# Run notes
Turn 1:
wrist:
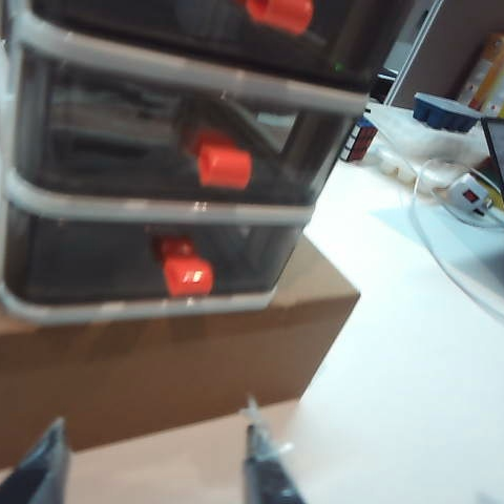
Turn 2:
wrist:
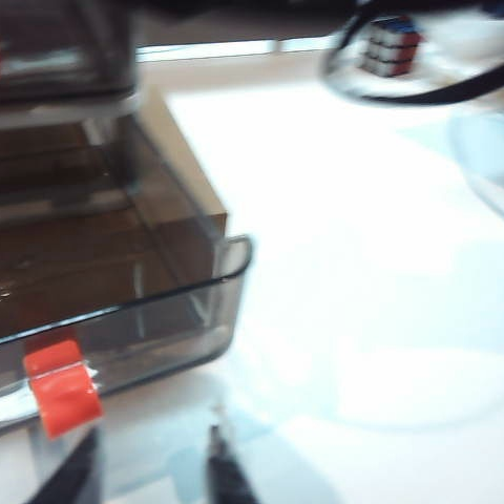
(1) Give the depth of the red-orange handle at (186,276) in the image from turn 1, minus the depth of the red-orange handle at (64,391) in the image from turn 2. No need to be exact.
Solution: 65 millimeters.
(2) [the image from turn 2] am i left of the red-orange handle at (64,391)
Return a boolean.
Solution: False
